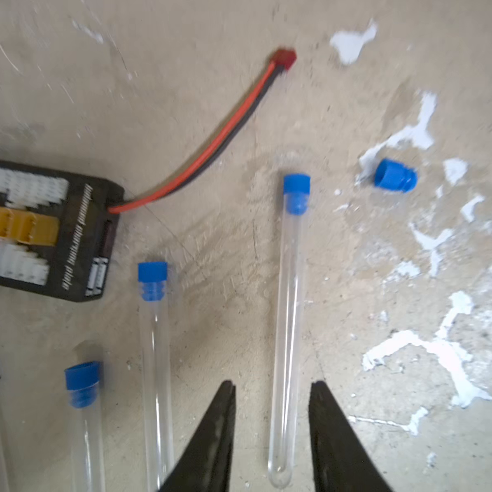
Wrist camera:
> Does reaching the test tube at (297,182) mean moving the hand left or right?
To bring the tool in line with the test tube at (297,182), nudge it right.
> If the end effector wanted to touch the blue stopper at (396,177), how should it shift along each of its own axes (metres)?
In the end effector's frame, the offset from the fingertips to the blue stopper at (396,177) is 0.069 metres right, 0.048 metres up and 0.091 metres forward.
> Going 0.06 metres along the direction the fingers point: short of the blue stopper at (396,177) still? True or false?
true
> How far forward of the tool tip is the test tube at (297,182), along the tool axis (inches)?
For the fingertips to be even with the test tube at (297,182), the arm must advance 3.6 inches.
